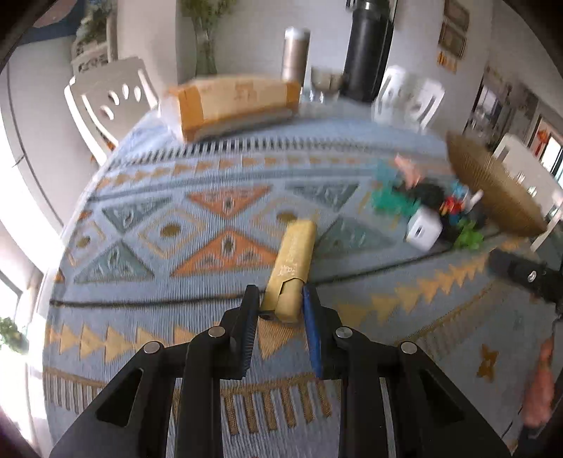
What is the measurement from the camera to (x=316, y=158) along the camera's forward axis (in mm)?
252

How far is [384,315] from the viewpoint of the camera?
13.1 centimetres

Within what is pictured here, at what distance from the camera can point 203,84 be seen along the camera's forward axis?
8.43 inches

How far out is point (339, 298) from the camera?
0.138 m

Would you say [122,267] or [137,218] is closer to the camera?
[122,267]

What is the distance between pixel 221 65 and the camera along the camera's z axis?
2.209 feet

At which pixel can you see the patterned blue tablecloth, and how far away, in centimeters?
(176, 247), 15.3 centimeters

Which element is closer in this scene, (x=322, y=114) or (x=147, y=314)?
(x=147, y=314)

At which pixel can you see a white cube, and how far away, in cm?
(424, 229), 15.5 cm

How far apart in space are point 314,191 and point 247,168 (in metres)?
0.076

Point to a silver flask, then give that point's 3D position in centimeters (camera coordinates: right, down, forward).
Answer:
[296,53], at (4.5, -47.8, 42.0)

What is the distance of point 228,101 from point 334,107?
0.996 ft

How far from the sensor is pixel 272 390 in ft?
0.318

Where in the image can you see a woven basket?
(493, 187)

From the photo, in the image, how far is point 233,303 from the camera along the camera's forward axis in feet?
0.427

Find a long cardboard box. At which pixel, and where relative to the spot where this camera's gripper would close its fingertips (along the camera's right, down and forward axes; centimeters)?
(236,102), offset (-5.7, -21.3, 11.8)

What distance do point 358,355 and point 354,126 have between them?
397mm

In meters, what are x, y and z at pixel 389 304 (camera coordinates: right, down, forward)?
(0.079, 0.050, 0.136)

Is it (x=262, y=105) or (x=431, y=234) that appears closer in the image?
(x=431, y=234)

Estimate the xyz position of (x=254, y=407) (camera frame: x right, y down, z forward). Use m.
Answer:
(-0.013, 0.093, 0.089)

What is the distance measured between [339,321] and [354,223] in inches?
4.50

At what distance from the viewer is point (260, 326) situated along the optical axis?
0.122 m

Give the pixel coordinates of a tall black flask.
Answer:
[366,53]
